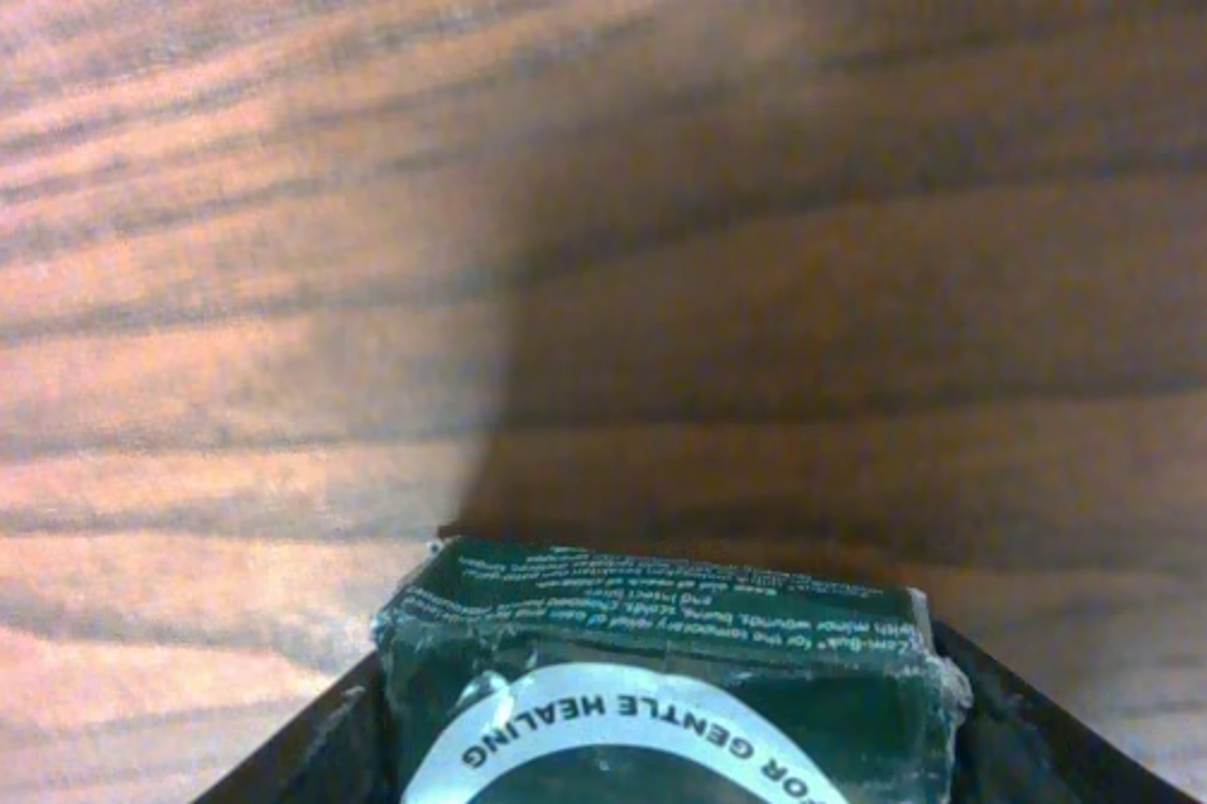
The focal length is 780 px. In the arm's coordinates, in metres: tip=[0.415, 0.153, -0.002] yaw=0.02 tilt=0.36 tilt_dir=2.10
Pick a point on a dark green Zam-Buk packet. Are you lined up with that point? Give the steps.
Dark green Zam-Buk packet: pixel (682, 711)
Going straight down, the gripper lands at: (644, 714)
Error right in the image ≈ 0.006 m
Error up in the image ≈ 0.010 m
Image right, in the arm's axes = (cos(yaw), sin(yaw)) = (cos(0.02), sin(0.02)) = (1.000, 0.020)
Image up, in the arm's axes = (-sin(yaw), cos(yaw)) = (-0.020, 1.000)
Move = error right × image right + error up × image up = 0.006 × (1.000, 0.020) + 0.010 × (-0.020, 1.000) = (0.006, 0.010) m
New position = tip + move = (0.415, 0.153) + (0.006, 0.010) = (0.421, 0.163) m
Distance to move = √(0.006² + 0.010²) = 0.012 m
Lined up (within 0.02 m)? 0.012 < 0.02, so yes
